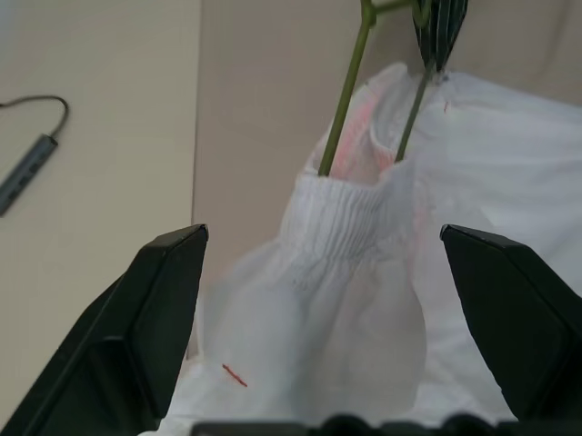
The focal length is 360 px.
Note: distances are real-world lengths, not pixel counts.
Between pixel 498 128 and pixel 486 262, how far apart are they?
221 mm

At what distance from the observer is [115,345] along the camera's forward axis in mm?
59

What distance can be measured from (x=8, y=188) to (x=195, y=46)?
28.7 centimetres

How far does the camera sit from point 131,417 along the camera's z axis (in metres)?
0.066

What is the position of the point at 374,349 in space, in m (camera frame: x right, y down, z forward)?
(0.054, 0.085, 0.233)

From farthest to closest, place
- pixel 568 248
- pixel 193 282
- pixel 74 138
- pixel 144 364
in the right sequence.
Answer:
1. pixel 74 138
2. pixel 568 248
3. pixel 193 282
4. pixel 144 364

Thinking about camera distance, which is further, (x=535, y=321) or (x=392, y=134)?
(x=392, y=134)

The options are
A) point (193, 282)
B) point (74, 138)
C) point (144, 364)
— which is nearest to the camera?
point (144, 364)

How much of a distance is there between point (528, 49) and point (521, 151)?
0.319ft

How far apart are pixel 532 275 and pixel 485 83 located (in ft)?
0.860

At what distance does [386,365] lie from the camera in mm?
228

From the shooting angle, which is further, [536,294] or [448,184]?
[448,184]

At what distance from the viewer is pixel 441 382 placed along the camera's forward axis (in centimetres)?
21.2

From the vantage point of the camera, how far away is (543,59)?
0.900ft

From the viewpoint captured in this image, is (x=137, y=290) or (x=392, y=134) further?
(x=392, y=134)

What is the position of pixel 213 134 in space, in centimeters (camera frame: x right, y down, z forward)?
(-8.1, -8.8, 36.9)

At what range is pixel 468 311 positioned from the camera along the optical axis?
0.092 m

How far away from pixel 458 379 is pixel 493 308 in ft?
0.518

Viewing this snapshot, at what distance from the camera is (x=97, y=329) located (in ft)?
0.198

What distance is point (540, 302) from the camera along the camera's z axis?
6.6cm

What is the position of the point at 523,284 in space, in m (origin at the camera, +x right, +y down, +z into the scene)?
(0.046, 0.013, 0.071)

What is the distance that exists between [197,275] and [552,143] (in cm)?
26.2

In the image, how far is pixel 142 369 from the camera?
6.3cm
